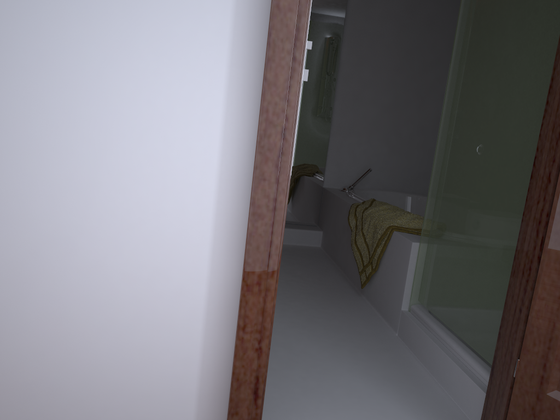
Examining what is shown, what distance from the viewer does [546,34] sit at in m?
1.52

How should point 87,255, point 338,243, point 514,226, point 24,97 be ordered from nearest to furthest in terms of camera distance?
1. point 24,97
2. point 87,255
3. point 514,226
4. point 338,243

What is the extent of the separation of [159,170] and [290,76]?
1.20 ft

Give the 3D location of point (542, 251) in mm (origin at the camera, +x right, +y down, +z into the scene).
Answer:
(672, 107, 1240)

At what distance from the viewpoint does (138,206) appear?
1.13m

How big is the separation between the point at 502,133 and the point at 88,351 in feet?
4.86

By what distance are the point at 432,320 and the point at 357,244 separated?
0.78m

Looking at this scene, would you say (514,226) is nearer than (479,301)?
Yes

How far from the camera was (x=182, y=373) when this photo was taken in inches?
48.1

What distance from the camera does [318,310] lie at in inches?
97.1

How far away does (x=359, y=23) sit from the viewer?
371cm

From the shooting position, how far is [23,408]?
1178mm

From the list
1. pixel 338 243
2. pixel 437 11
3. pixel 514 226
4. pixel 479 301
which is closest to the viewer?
pixel 514 226

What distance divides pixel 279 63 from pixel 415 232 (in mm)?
1543

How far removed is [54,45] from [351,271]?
7.57ft

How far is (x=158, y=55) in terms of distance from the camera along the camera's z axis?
1.07 m

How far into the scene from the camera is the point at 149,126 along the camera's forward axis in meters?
1.10

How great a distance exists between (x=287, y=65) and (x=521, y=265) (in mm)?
853

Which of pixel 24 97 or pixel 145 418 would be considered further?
pixel 145 418

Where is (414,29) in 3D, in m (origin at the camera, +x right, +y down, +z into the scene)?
(1.05, -1.41, 3.79)

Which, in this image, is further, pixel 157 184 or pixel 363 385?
pixel 363 385

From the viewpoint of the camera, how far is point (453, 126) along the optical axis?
2.05 metres

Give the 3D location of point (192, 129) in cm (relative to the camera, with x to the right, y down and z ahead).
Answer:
(-20, -18, 111)
